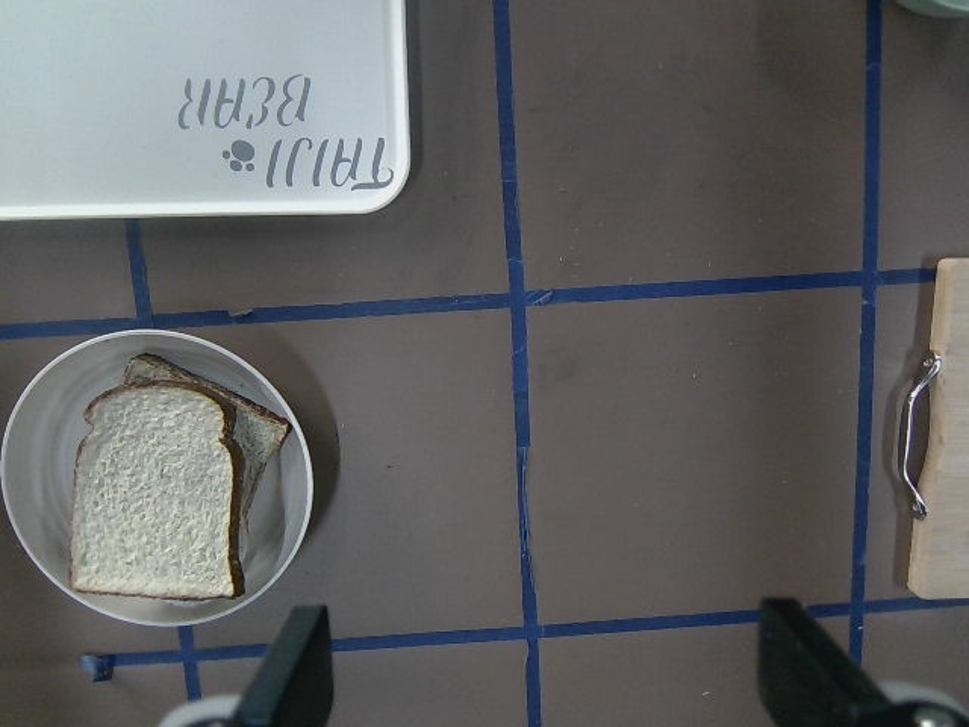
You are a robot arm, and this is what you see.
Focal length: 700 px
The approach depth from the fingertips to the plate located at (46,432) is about 0.30 metres.
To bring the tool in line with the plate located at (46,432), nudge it left.
